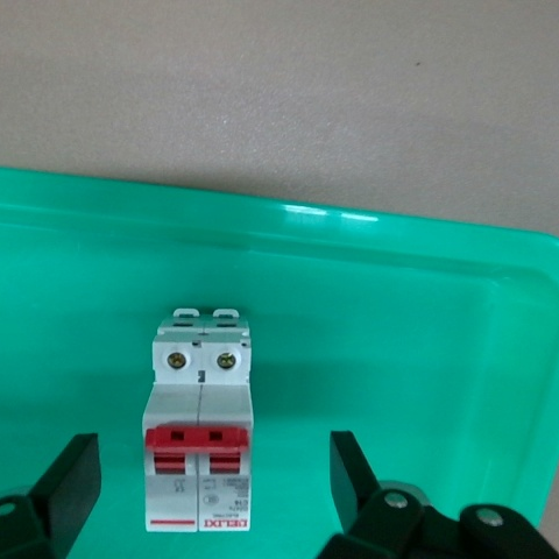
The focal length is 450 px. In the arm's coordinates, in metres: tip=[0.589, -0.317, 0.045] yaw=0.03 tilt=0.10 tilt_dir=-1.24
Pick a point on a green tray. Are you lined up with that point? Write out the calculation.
Green tray: pixel (436, 338)
Where the gripper would land: (214, 445)
Gap right in the image ≈ 0.101 m
Gap up in the image ≈ 0.023 m
Image right, in the arm's axes = (cos(yaw), sin(yaw)) = (cos(0.03), sin(0.03)) = (1.000, 0.030)
Image up, in the arm's axes = (-sin(yaw), cos(yaw)) = (-0.030, 1.000)
Move = gap right × image right + gap up × image up = 0.101 × (1.000, 0.030) + 0.023 × (-0.030, 1.000) = (0.100, 0.026) m
Goal = tip + move = (0.589, -0.317) + (0.100, 0.026) = (0.689, -0.291) m
Distance to move = √(0.100² + 0.026²) = 0.103 m
Lined up (within 0.02 m)? 0.103 ≥ 0.02, so no
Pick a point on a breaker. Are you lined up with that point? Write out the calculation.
Breaker: pixel (198, 418)
Where the gripper would land: (214, 445)
Gap right in the image ≈ -0.004 m
Gap up in the image ≈ 0.020 m
Image right, in the arm's axes = (cos(yaw), sin(yaw)) = (cos(0.03), sin(0.03)) = (1.000, 0.030)
Image up, in the arm's axes = (-sin(yaw), cos(yaw)) = (-0.030, 1.000)
Move = gap right × image right + gap up × image up = -0.004 × (1.000, 0.030) + 0.020 × (-0.030, 1.000) = (-0.005, 0.020) m
Goal = tip + move = (0.589, -0.317) + (-0.005, 0.020) = (0.584, -0.297) m
Distance to move = √((-0.005)² + 0.020²) = 0.021 m
Lined up (within 0.02 m)? 0.021 ≥ 0.02, so no
